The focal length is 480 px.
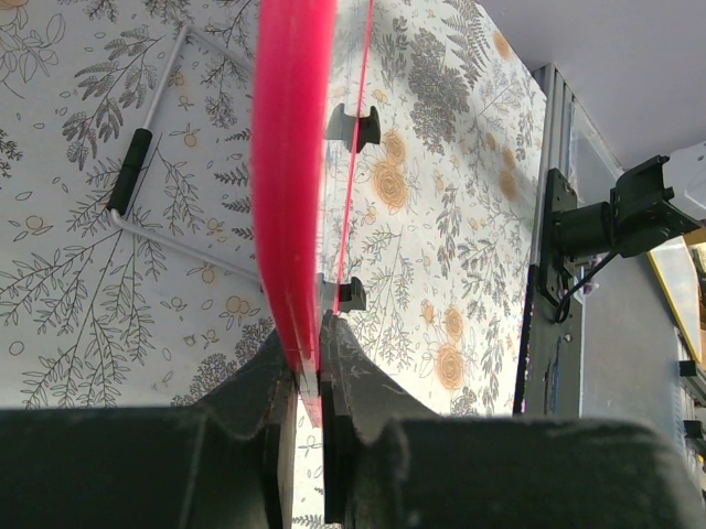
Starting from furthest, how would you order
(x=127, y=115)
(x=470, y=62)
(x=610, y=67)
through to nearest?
(x=610, y=67) → (x=470, y=62) → (x=127, y=115)

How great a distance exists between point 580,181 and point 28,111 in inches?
28.91

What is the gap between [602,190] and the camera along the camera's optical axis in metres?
0.812

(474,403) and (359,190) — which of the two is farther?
(474,403)

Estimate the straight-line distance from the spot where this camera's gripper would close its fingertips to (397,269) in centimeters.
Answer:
26.8

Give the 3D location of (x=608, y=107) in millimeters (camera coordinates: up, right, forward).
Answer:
(265, 430, 829)

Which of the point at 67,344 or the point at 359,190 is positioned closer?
the point at 67,344

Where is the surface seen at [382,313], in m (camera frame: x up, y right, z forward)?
(-0.040, 0.023, 0.386)

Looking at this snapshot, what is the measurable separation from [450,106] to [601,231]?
241 millimetres

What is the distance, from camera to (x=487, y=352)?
47.9 centimetres

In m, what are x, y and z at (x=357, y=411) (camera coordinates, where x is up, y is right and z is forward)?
(-0.023, 0.001, 0.073)

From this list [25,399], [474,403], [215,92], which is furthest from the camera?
[474,403]

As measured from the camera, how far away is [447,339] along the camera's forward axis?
43.8 cm

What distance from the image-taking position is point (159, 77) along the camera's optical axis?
11.46 inches

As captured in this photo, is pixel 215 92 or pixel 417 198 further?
pixel 417 198

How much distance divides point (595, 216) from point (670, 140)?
402 mm

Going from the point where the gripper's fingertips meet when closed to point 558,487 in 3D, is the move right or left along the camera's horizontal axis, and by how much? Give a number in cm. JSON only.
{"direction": "right", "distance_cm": 2.6}

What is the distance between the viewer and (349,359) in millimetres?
100

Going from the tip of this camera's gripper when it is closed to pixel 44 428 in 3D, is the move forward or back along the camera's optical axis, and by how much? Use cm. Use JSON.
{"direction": "back", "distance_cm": 11.7}

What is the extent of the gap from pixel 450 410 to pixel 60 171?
348 mm

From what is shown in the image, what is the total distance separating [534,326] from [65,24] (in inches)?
20.26

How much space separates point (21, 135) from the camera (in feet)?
0.754

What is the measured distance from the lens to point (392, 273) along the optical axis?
404 mm

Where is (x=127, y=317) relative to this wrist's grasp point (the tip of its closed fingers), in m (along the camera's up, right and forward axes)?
(-0.009, -0.110, 0.099)

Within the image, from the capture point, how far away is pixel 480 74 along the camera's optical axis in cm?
59.8

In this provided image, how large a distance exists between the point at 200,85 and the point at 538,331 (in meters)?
0.445

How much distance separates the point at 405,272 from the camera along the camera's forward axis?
0.417 metres
